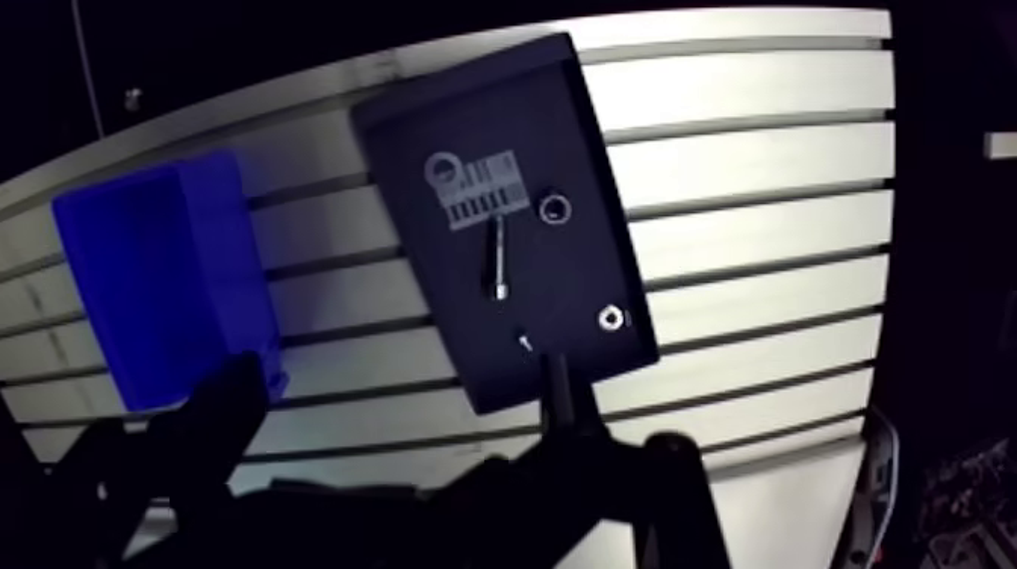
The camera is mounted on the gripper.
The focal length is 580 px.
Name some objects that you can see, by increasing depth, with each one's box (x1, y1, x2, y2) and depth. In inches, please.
black tray: [353, 35, 658, 413], 13.2 in
small metal screw: [537, 192, 572, 225], 13.4 in
metal bolt: [492, 215, 508, 301], 13.8 in
blue plastic bin: [53, 151, 286, 410], 14.1 in
small metal screw: [598, 304, 625, 331], 14.7 in

